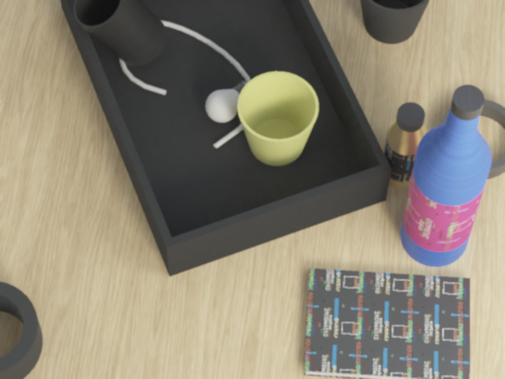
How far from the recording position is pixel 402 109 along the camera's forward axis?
1.67m

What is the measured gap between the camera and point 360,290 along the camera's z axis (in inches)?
66.78

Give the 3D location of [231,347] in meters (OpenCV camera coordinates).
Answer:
(-0.023, 0.170, 1.680)

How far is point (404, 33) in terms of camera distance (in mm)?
1835

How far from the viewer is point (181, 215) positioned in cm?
174.9

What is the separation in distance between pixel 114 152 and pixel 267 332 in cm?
28.1

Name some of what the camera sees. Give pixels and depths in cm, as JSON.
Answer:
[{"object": "cup", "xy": [277, 116], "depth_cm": 179.9}, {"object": "bulb", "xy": [224, 103], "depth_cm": 177.5}]

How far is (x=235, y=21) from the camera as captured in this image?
186.8 cm

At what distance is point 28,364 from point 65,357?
1.81 inches

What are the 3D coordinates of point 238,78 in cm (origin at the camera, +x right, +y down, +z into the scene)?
(-1.6, -13.0, 183.2)

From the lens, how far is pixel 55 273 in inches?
67.69

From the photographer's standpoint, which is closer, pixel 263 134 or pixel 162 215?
pixel 162 215

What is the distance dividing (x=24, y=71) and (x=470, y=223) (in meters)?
0.56

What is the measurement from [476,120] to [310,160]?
0.33 m

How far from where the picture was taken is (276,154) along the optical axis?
5.714 ft

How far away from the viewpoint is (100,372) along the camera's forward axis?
5.468 feet

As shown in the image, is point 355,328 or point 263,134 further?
point 263,134
